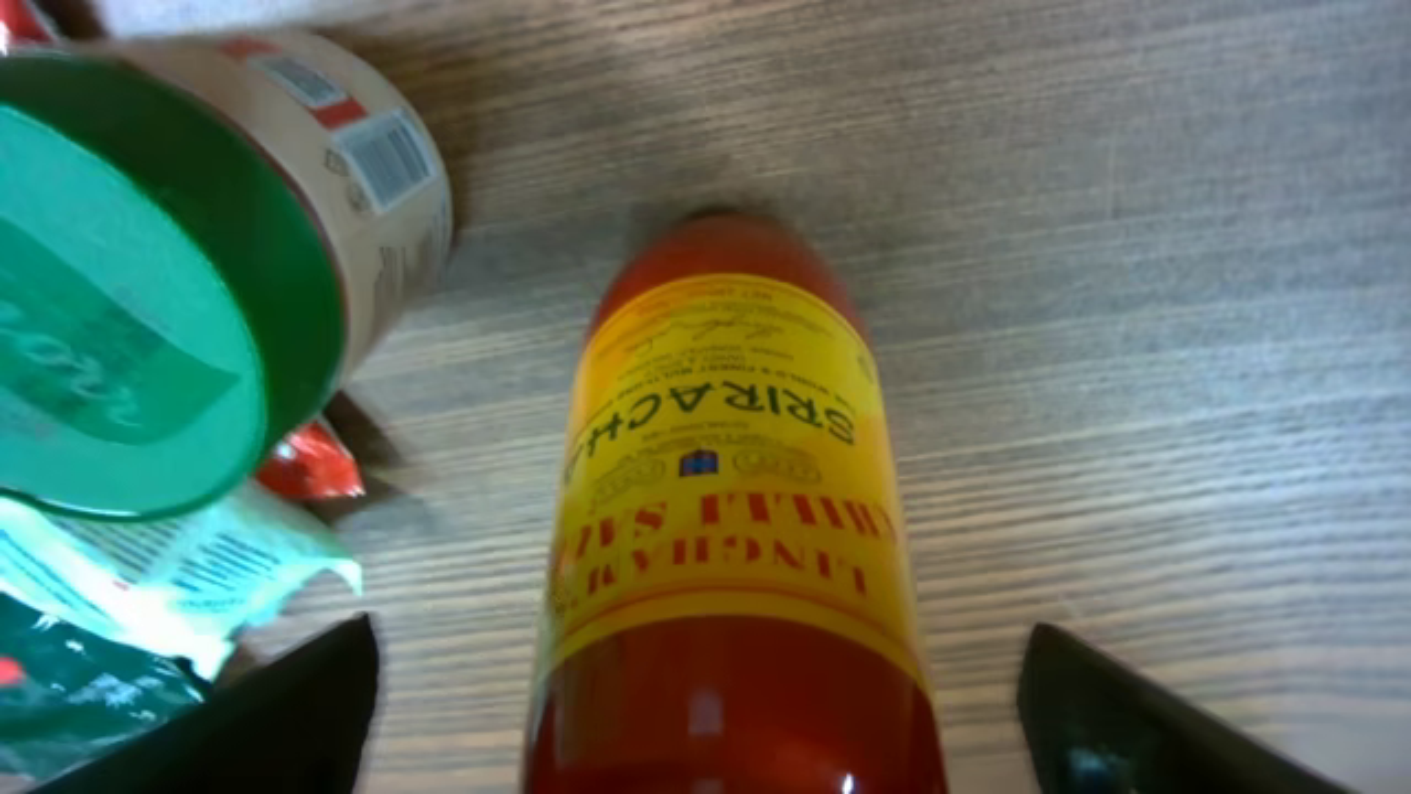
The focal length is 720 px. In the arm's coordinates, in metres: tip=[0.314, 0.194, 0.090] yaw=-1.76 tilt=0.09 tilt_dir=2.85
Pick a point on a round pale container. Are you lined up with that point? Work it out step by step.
Round pale container: at (228, 195)
Spot straight below the gripper: (704, 327)
Error right in the image ≈ -0.064 m
Error up in the image ≈ 0.053 m
Image right, in the arm's axes = (cos(yaw), sin(yaw)) = (cos(-1.76), sin(-1.76)) = (-0.188, -0.982)
Image up, in the arm's axes = (-sin(yaw), cos(yaw)) = (0.982, -0.188)
Move = error right × image right + error up × image up = -0.064 × (-0.188, -0.982) + 0.053 × (0.982, -0.188) = (0.064, 0.053) m
Target = tip + move = (0.314, 0.194) + (0.064, 0.053) = (0.378, 0.247) m
Distance to move = √(0.064² + 0.053²) = 0.083 m
Lined up (within 0.02 m)? 0.083 ≥ 0.02, so no
